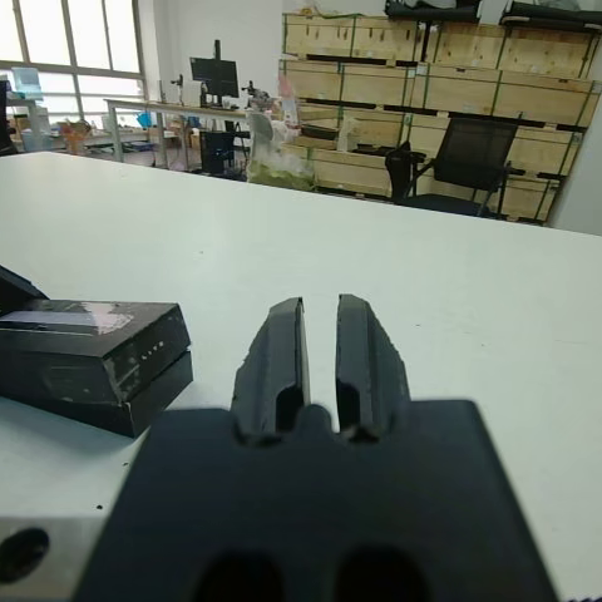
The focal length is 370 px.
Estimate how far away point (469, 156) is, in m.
2.33
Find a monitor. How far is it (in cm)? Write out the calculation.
Location: (220, 75)
Edges: (192, 75), (236, 79)
Apparent span = √((236 - 192)² + (79 - 75)²) = 44 px
Physical span ≈ 42.4 cm
Distance from the camera = focal length · physical span / apparent span = 370 · 42.4 / 44 = 356.5 cm
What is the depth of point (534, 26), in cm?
245.1
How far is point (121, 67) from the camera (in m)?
4.22
